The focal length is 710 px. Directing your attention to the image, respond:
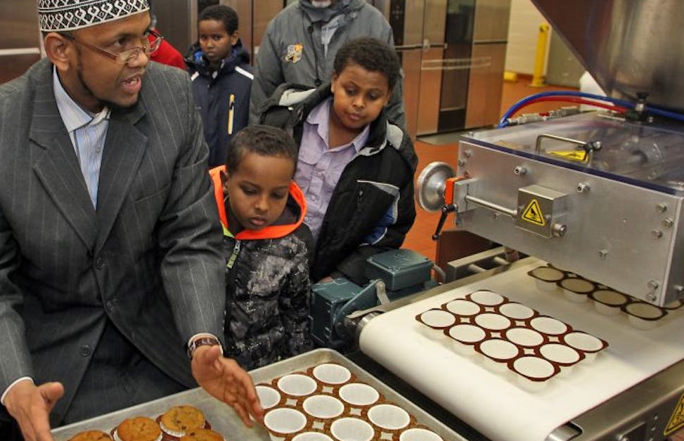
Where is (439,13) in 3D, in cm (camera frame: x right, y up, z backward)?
(97, 209, -739)

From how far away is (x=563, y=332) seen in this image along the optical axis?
1573 mm

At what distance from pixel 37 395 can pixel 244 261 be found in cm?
77

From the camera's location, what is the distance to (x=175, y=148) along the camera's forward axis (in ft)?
5.03

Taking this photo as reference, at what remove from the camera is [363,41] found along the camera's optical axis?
2281 mm

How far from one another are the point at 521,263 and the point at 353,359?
586mm

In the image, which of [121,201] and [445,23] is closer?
[121,201]

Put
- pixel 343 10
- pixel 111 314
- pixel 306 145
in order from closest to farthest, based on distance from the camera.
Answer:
pixel 111 314 → pixel 306 145 → pixel 343 10

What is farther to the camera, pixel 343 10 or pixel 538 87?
pixel 538 87

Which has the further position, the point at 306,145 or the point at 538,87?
the point at 538,87

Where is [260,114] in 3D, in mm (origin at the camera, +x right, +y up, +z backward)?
(-276, 354, -2395)

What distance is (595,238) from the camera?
4.78ft

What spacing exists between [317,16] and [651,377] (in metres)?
2.35

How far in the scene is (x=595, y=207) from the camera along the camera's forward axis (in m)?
1.45

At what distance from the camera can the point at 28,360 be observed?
4.28 feet

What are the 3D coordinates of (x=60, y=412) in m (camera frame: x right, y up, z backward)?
(-0.61, -0.41, -1.49)

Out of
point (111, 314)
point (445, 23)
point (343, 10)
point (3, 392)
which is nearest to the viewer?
point (3, 392)

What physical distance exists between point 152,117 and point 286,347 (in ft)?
2.46

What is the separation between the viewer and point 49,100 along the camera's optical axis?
144 centimetres

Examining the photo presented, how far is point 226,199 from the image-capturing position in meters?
1.93

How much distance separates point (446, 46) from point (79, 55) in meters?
6.59

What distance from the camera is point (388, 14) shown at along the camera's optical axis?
7.00 metres

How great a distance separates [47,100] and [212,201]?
1.33 ft
